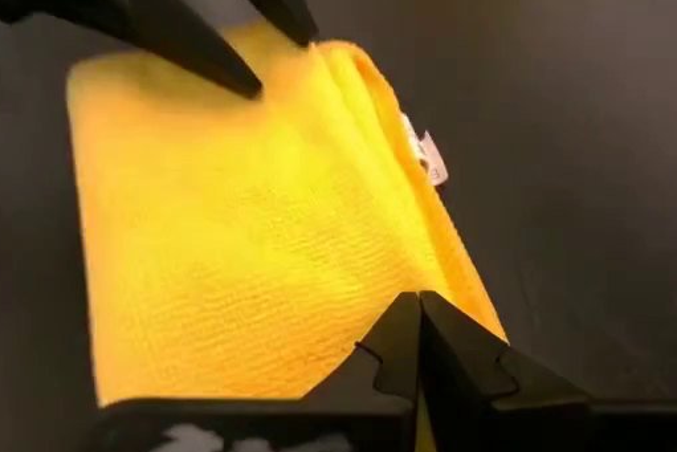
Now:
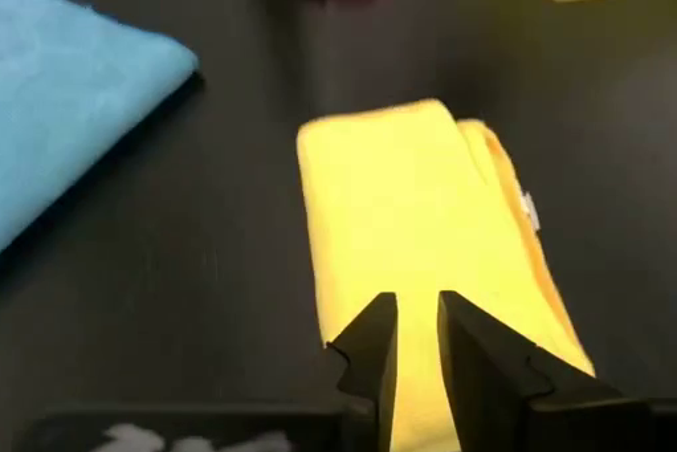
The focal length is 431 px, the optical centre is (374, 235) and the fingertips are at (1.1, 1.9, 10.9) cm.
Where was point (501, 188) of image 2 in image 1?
[382, 131]
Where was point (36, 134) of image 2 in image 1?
out of view
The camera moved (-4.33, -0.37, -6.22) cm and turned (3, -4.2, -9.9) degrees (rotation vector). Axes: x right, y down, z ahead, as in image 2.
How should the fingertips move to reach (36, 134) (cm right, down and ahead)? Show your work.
In image 1: out of view, so can't triangulate
Depth by eye ≈ 21.4 cm
Right of the camera ≈ -17.0 cm
Down from the camera ≈ -5.1 cm
From the fingertips = (right, down, depth) - fingertips = (-17.0, -5.1, 21.4) - (1.1, 1.9, 10.9) = (-18.1, -7.0, 10.5) cm
If I closed now, would that point be between the fingertips? no
